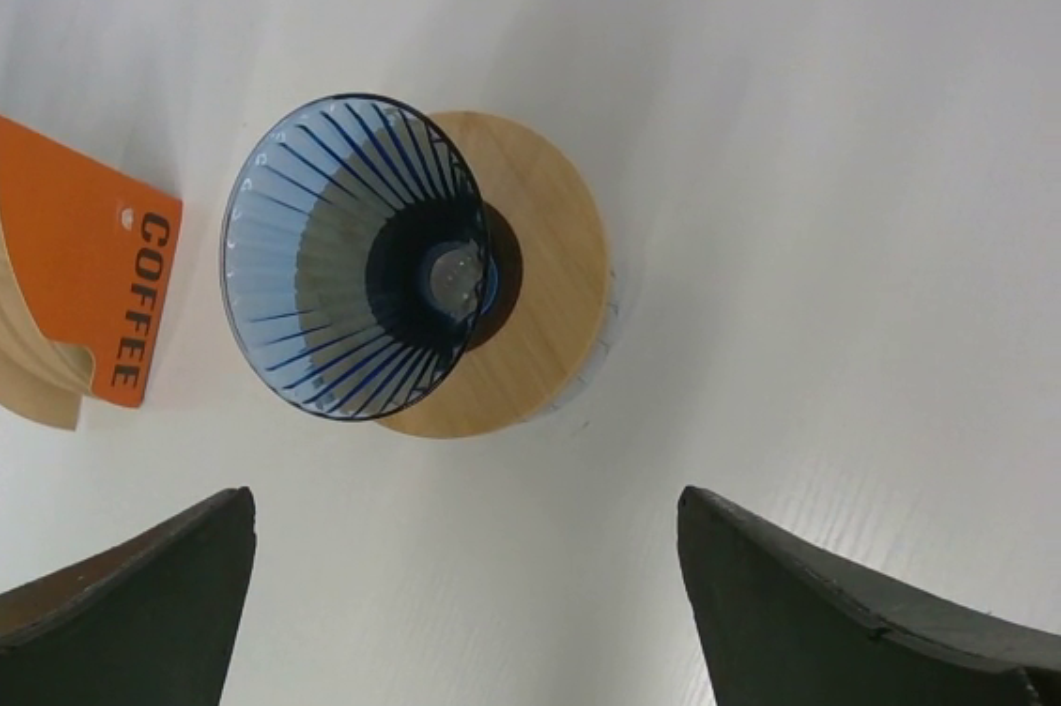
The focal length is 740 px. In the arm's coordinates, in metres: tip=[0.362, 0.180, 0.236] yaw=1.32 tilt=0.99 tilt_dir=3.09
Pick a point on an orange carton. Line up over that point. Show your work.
Orange carton: pixel (40, 248)
Where the gripper would land: (600, 488)
Error right in the picture ≈ -0.239 m
Error up in the picture ≈ 0.111 m
Picture right, in the arm's axes = (cos(yaw), sin(yaw)) = (cos(1.32), sin(1.32)) = (0.248, 0.969)
Picture up, in the arm's axes = (-sin(yaw), cos(yaw)) = (-0.969, 0.248)
Move = error right · picture right + error up · picture up = -0.239 · (0.248, 0.969) + 0.111 · (-0.969, 0.248) = (-0.167, -0.204) m
New position = tip + move = (0.362, 0.180) + (-0.167, -0.204) = (0.195, -0.024) m
Length of the move = √((-0.167)² + (-0.204)²) = 0.264 m
Lined up before the move (within 0.02 m)? 0.264 ≥ 0.02, so no
